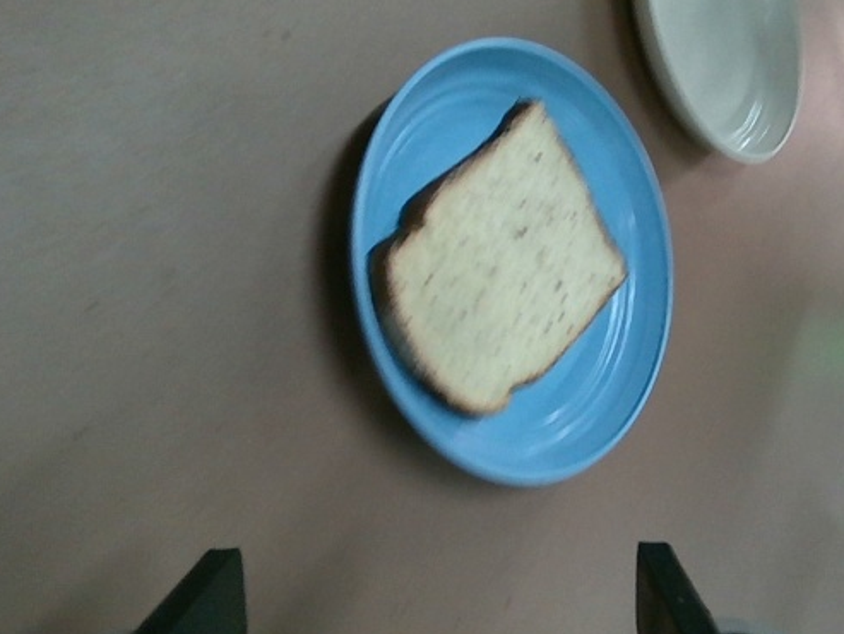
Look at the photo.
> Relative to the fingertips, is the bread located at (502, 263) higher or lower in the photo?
Higher.
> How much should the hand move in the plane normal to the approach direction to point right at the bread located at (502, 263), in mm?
Right 17 millimetres and up 71 millimetres.
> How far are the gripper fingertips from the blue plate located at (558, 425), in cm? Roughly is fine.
About 17 centimetres.
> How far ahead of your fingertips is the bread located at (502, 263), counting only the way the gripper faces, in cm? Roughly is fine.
About 14 centimetres.
